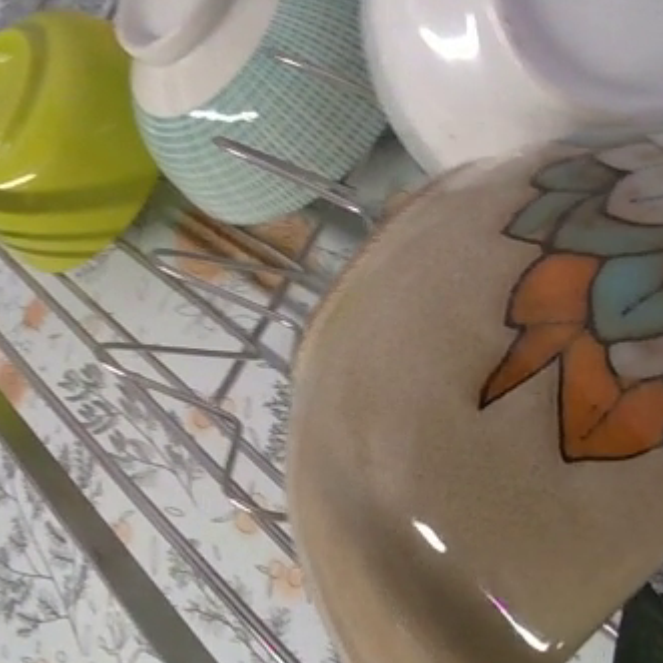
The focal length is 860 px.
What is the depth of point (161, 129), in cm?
27.8
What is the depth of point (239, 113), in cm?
25.7
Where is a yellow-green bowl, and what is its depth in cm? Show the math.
Location: (53, 171)
Opposite edges: (15, 25), (76, 263)
Size in pixels = sqrt((76 - 15)^2 + (263 - 25)^2) = 246 px
True size: about 9.5 cm
Distance from the camera = focal length * true size / size in pixels = 860 * 9.5 / 246 = 33.2 cm
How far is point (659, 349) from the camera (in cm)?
9.4
